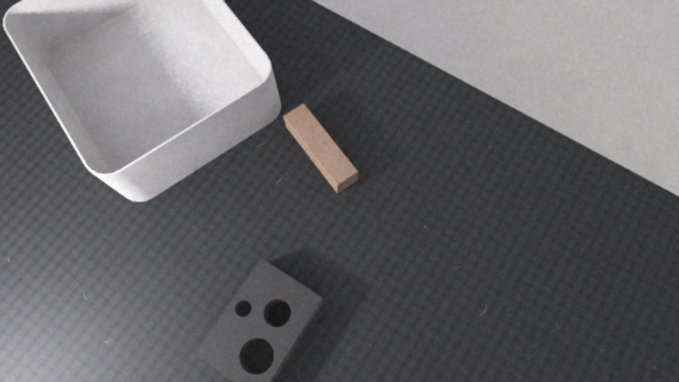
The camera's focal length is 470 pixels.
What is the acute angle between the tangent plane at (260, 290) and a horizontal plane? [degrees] 0
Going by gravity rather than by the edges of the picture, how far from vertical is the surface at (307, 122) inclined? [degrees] 90
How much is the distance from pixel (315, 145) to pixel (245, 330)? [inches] 11
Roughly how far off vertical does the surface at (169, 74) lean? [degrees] 90
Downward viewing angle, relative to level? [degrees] 71
